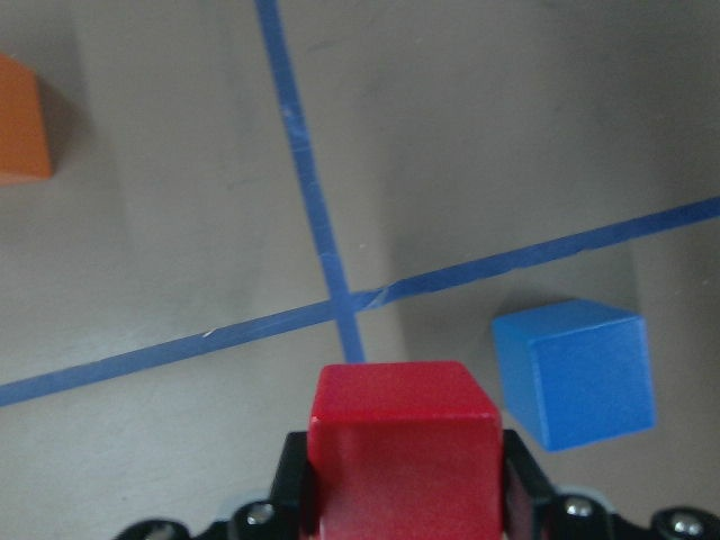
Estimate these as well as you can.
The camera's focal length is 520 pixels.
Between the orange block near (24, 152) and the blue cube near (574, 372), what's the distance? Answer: Roughly 9.6 inches.
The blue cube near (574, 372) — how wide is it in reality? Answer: I'd estimate 2.6 inches.
